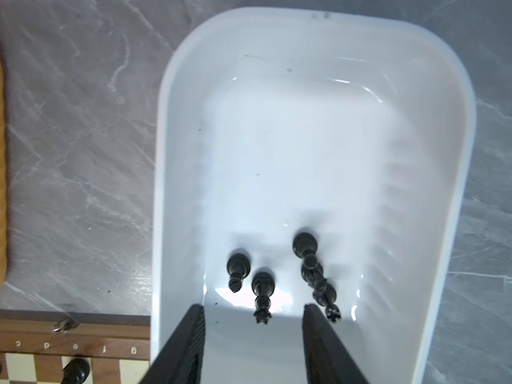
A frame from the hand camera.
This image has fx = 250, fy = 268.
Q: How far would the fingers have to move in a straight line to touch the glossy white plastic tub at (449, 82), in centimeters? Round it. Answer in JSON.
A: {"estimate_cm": 14}
